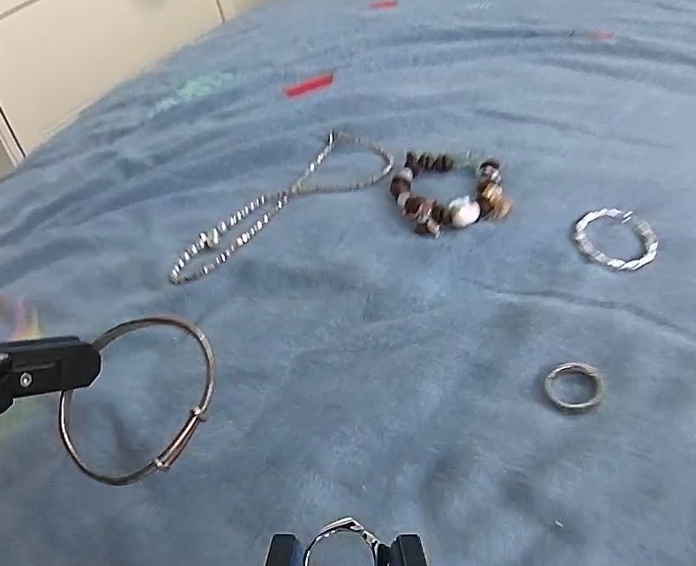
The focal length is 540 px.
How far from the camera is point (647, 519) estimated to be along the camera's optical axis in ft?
0.445

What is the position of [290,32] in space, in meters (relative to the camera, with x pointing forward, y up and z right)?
(0.704, 0.356, -0.077)

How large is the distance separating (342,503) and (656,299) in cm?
15.3

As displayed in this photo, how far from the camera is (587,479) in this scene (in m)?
0.152

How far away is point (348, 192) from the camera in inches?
12.13

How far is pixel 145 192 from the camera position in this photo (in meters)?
0.379

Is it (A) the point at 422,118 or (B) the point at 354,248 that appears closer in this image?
(B) the point at 354,248

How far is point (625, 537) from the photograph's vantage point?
0.133 metres

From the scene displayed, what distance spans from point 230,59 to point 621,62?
1.493 feet

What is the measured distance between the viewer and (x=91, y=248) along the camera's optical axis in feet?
1.117

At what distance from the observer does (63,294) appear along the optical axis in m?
0.310

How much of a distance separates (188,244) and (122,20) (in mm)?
1154

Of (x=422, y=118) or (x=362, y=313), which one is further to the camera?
(x=422, y=118)

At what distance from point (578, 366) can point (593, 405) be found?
1.8 centimetres

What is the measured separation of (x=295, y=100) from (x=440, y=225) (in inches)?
9.30

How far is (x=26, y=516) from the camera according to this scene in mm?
194

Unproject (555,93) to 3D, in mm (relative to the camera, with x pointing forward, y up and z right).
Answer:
(379, 152, 154)

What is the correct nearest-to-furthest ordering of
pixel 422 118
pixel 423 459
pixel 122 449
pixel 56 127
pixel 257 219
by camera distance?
pixel 423 459, pixel 122 449, pixel 257 219, pixel 422 118, pixel 56 127

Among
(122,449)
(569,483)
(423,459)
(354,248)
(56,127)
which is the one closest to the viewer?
(569,483)

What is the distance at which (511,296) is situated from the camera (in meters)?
0.221

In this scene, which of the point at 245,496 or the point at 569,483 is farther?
the point at 245,496

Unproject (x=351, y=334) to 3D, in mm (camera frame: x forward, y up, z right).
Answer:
(226, -21, 1)

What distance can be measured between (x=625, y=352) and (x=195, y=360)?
18.1 centimetres
